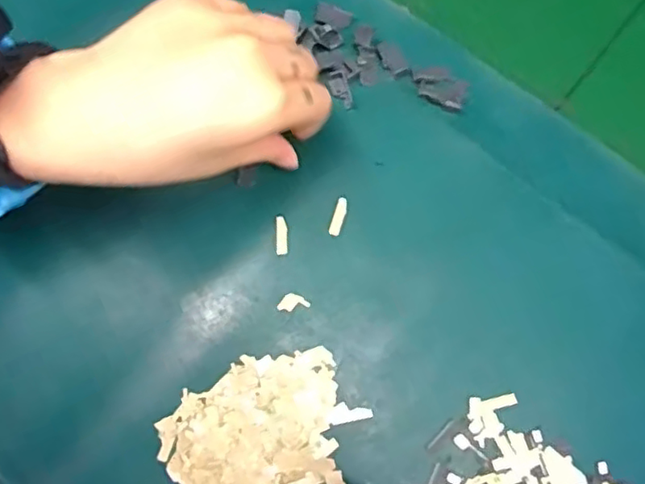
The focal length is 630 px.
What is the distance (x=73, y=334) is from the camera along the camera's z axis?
351 millimetres

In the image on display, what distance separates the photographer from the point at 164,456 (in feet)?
1.098

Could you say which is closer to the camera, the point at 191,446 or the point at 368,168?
the point at 191,446

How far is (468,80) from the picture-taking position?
0.376 m

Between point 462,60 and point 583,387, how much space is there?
0.197 metres

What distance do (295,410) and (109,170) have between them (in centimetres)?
16.2

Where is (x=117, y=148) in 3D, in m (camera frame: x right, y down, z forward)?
(-0.087, -0.039, 0.261)

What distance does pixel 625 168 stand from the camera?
38.0cm

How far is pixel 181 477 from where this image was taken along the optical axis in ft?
1.091

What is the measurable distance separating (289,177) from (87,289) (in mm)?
134

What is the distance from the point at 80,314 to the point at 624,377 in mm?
301

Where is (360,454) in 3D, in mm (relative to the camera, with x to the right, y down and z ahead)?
(20, 113, 339)

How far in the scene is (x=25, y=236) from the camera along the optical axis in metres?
0.362

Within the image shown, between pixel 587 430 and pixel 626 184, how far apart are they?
0.142m

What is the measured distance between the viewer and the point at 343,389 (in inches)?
13.57

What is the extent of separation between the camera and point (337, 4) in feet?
1.267

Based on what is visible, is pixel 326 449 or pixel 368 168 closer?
pixel 326 449

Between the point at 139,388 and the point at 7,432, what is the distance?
76 mm

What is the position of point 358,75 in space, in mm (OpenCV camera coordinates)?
(21, -100, 377)

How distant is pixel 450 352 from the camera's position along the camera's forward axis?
0.351 m
